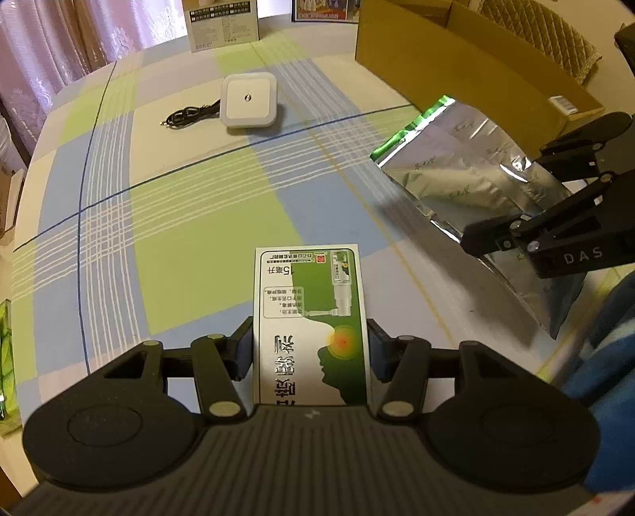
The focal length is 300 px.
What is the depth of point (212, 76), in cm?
38.3
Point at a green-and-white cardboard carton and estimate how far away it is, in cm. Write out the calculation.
Location: (310, 318)
Edge pixels: (254, 326), (364, 325)
Apparent size = √((364 − 254)² + (326 − 325)²) = 110 px
True size ≈ 5.1 cm
Distance from the camera = focal length × true size / apparent size = 300 × 5.1 / 110 = 13.9 cm
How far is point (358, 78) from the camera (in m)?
0.387
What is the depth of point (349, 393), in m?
0.119
